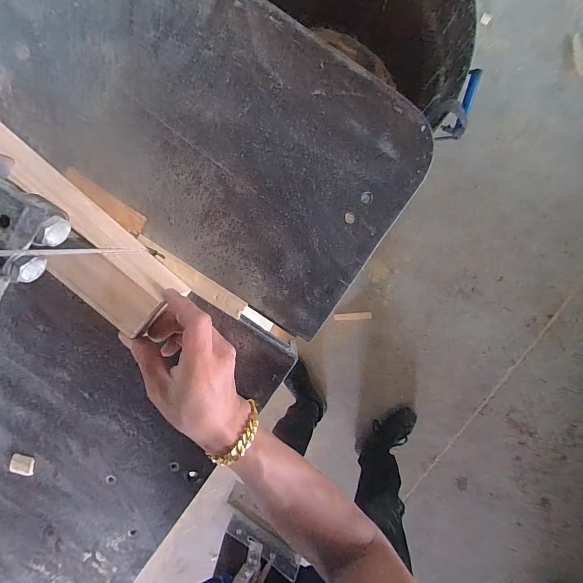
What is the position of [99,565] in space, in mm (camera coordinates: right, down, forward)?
(-220, 315, 356)

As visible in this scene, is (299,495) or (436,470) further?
(436,470)

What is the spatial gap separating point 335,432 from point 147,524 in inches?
34.62

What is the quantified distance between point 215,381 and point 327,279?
0.440ft

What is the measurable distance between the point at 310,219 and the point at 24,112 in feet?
0.914

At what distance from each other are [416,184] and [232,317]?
0.212 metres

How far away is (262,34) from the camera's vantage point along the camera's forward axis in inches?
10.45

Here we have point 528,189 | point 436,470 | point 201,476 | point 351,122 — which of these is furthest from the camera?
point 436,470

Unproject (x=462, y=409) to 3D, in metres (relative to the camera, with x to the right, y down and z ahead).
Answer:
(0.585, 0.403, 1.062)

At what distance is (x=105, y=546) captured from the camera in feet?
1.156

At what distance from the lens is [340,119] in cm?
27.4

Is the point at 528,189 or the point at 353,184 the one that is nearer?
the point at 353,184

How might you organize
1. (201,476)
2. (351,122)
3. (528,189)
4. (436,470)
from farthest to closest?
1. (436,470)
2. (528,189)
3. (201,476)
4. (351,122)

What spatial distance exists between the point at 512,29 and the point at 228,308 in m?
1.305

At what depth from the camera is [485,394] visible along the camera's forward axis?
1.023 metres

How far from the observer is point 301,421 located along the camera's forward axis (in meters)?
0.982

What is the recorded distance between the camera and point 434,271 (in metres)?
0.993

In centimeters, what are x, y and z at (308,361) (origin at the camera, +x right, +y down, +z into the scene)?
(6.2, 24.9, 110.9)

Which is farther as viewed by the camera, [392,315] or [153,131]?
[392,315]

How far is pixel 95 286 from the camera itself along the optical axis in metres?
0.234

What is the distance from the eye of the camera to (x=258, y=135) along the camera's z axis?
27.9 cm

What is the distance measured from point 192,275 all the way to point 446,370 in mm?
1035

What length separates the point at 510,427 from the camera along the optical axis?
106.5cm
